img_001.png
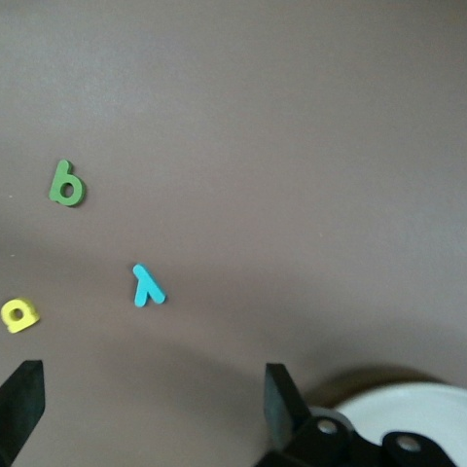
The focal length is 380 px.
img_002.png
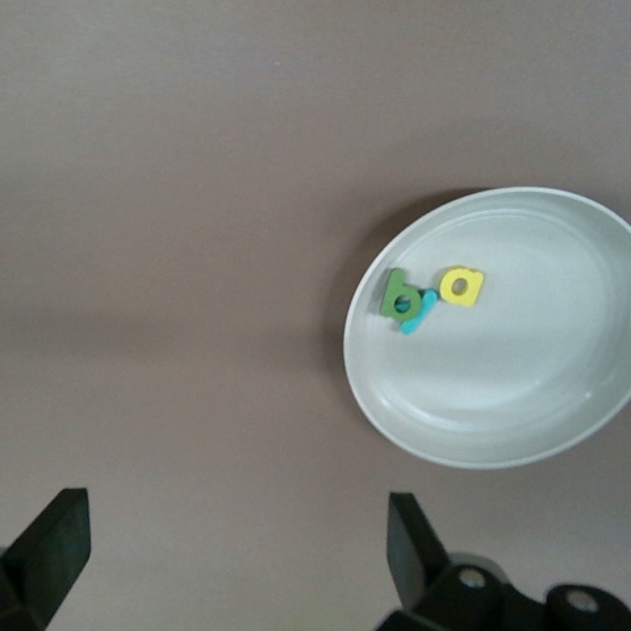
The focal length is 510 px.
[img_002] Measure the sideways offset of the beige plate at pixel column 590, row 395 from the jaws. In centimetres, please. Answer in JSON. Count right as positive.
{"right_cm": 23.0}
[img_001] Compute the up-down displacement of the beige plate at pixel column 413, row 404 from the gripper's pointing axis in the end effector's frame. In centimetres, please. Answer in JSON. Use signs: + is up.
{"up_cm": -8.6}
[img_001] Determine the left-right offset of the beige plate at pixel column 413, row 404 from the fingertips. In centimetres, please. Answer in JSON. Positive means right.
{"right_cm": 19.2}
